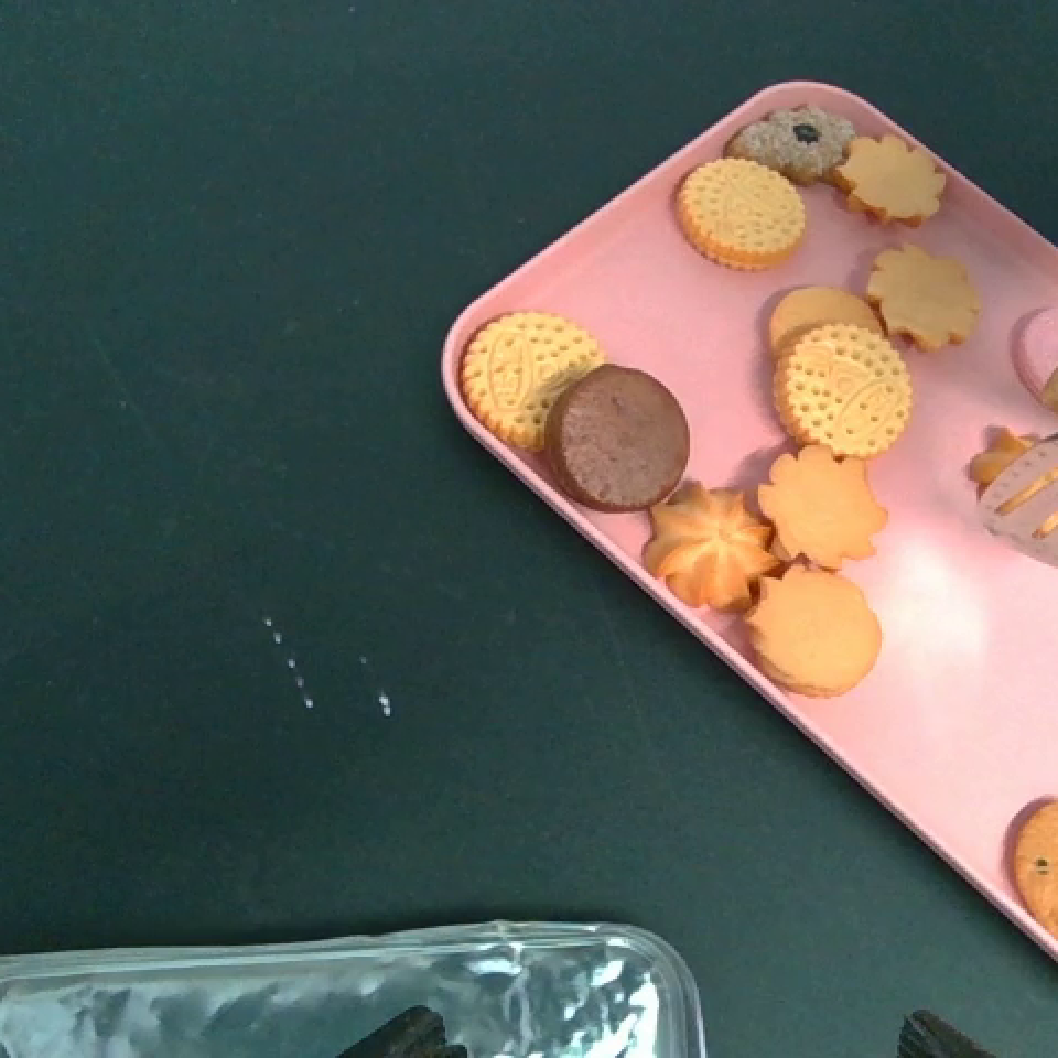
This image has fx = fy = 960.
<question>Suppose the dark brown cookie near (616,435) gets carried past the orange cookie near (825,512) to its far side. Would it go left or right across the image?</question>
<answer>Right</answer>
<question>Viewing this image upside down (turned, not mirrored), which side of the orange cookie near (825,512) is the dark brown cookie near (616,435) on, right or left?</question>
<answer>Right</answer>
